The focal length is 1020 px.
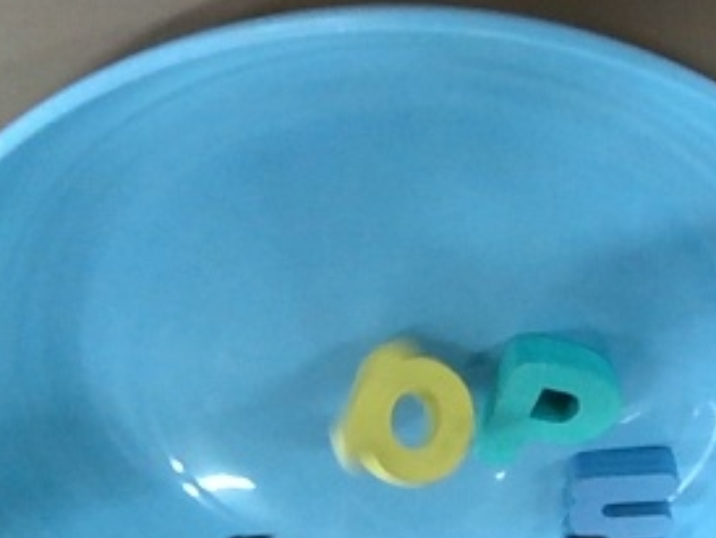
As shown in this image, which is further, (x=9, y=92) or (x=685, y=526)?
(x=685, y=526)

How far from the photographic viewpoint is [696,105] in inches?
5.79

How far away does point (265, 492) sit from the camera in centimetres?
23.0

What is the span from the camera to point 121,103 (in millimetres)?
161

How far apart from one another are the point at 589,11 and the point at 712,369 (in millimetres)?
81

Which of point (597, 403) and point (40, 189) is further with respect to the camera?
point (597, 403)

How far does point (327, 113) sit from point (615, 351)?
7.8cm

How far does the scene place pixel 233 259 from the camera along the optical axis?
0.193 m

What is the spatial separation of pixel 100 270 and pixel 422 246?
0.059 metres

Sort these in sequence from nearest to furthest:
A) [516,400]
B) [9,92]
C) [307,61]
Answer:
[307,61]
[9,92]
[516,400]

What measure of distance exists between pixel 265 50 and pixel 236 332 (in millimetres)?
65

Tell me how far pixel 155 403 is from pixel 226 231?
4.7 cm

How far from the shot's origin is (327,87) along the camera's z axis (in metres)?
0.165

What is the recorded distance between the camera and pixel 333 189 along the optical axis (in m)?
0.182

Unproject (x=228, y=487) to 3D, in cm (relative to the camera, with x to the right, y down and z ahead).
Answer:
(-2.8, 4.7, 23.0)

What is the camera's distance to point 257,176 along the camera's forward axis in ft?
0.591

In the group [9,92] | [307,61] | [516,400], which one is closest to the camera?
[307,61]

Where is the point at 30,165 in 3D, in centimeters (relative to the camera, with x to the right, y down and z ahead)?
(-5.2, -1.7, 16.8)

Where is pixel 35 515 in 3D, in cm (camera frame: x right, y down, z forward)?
(-6.6, 5.1, 22.3)

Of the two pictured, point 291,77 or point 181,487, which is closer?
point 291,77

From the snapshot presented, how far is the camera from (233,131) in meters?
0.173

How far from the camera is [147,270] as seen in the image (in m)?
0.195

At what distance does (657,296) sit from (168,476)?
0.111 m
